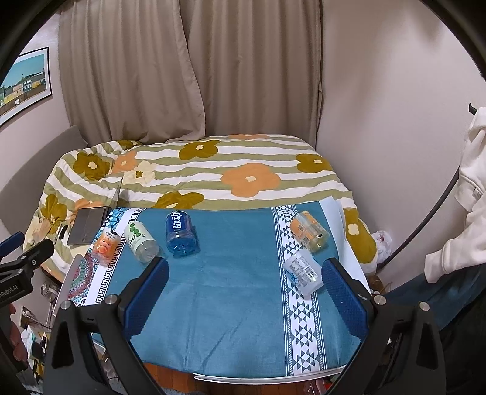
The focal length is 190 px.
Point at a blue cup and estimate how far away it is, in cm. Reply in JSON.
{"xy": [180, 232], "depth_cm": 37.7}
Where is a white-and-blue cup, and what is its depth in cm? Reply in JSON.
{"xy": [304, 274], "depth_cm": 30.8}
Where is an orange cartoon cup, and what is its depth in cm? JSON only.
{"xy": [105, 245], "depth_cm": 35.8}
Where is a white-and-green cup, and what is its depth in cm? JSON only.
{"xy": [140, 240], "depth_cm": 35.9}
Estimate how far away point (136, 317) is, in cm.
6.5
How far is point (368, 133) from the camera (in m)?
0.77
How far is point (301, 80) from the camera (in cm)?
117.9
